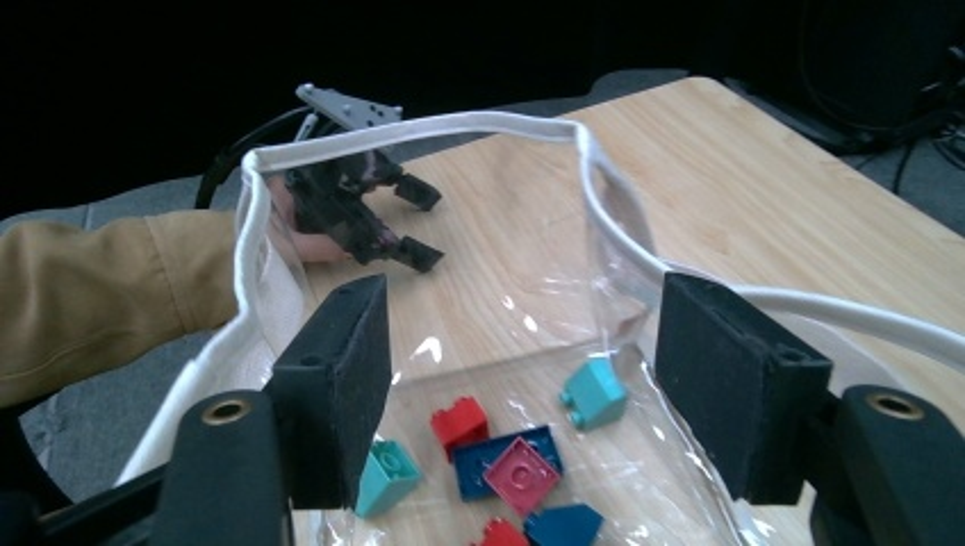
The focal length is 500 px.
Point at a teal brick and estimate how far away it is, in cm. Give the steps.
Position in the image: (592, 394)
Opposite edges: (580, 368), (606, 423)
Size in the image = √((606 - 580)² + (423 - 368)²) = 61 px
Actual size ≈ 3.9 cm
Distance = focal length · actual size / size in the image = 500 · 3.9 / 61 = 32.0 cm
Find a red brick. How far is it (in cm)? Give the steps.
Position in the image: (458, 424)
Opposite edges: (438, 436), (484, 411)
Size in the image = √((484 - 438)² + (436 - 411)²) = 52 px
Actual size ≈ 3.2 cm
Distance = focal length · actual size / size in the image = 500 · 3.2 / 52 = 30.8 cm
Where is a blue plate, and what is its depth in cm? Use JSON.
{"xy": [469, 467], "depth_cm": 30.1}
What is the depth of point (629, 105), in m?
0.568
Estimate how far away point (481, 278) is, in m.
0.415
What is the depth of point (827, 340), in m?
0.344
